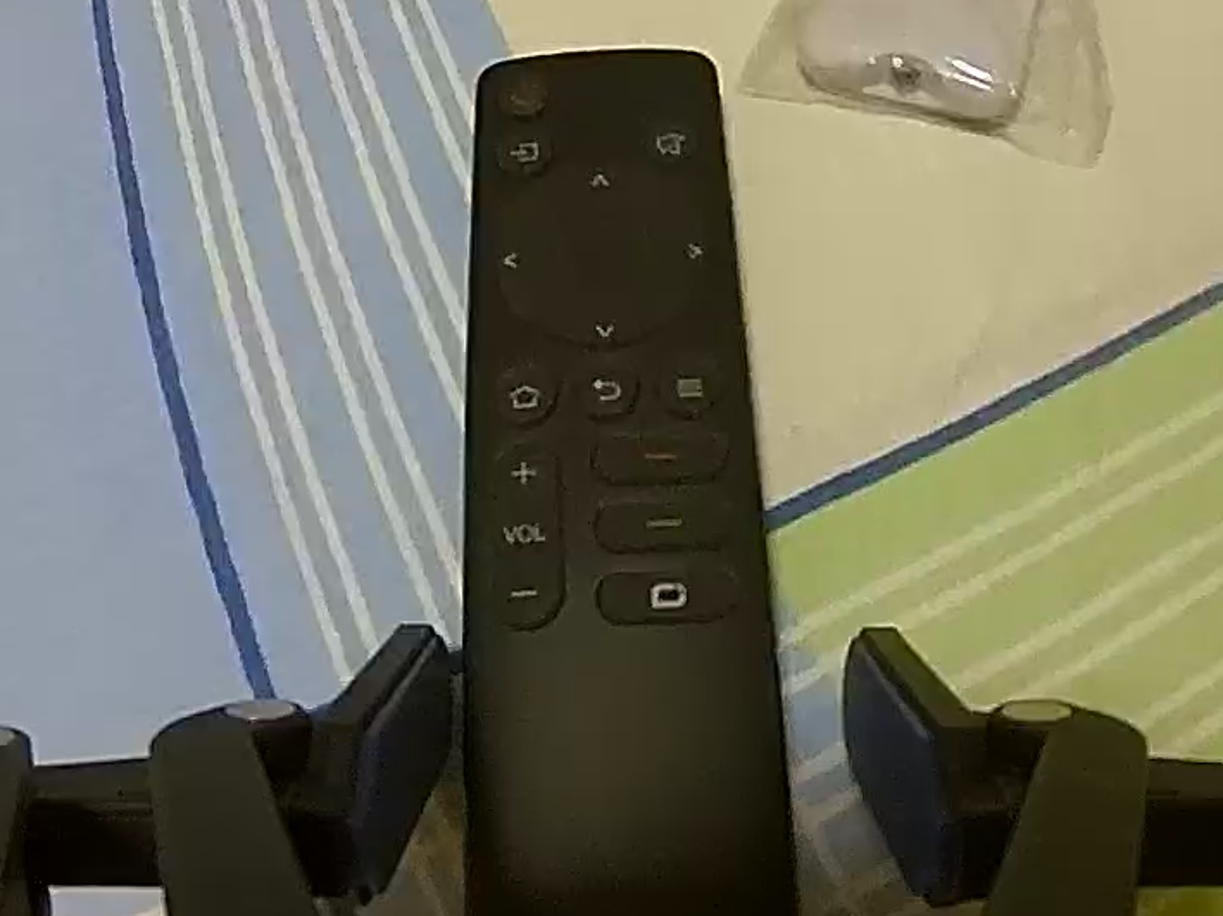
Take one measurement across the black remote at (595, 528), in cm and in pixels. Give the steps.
Real size ~ 3.8 cm
Edge pixels: (466, 532), (762, 524)
Size in pixels = sqrt((762 - 466)**2 + (532 - 524)**2) = 296 px
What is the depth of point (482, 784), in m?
0.14
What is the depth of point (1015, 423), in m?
0.18
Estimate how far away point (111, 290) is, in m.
0.20
